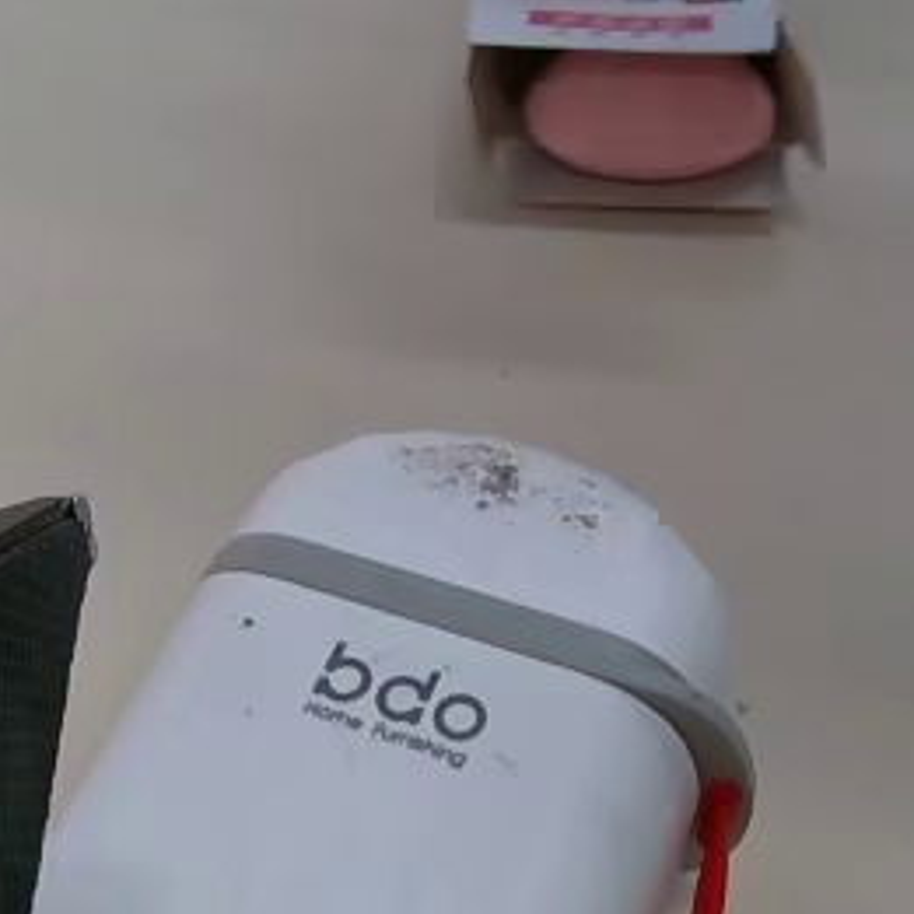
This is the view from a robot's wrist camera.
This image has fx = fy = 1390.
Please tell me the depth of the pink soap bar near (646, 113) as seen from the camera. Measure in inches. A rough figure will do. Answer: The camera is 11 in from the pink soap bar near (646, 113).
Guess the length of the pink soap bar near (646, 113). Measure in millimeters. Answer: 48 mm.
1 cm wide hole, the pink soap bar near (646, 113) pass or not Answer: nope
